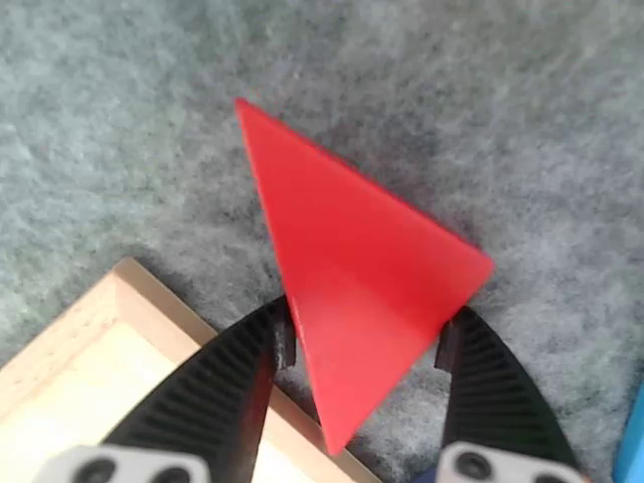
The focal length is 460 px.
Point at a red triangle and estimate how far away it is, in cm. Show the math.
Position in the image: (376, 277)
Edges: (282, 277), (449, 232)
Apparent span = √((449 - 282)² + (277 - 232)²) = 173 px
True span ≈ 4.0 cm
Distance from the camera = focal length × true span / apparent span = 460 × 4.0 / 173 = 10.6 cm
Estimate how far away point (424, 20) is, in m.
0.09
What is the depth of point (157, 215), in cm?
11.6
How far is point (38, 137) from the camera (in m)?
0.11
